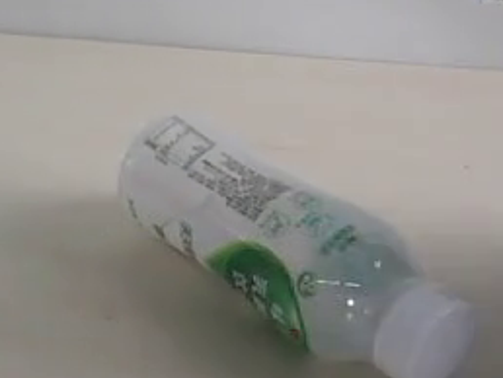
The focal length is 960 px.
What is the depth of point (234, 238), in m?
0.391
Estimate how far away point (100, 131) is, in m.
0.592
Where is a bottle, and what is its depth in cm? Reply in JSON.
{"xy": [328, 273], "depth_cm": 35.6}
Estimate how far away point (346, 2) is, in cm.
67.1
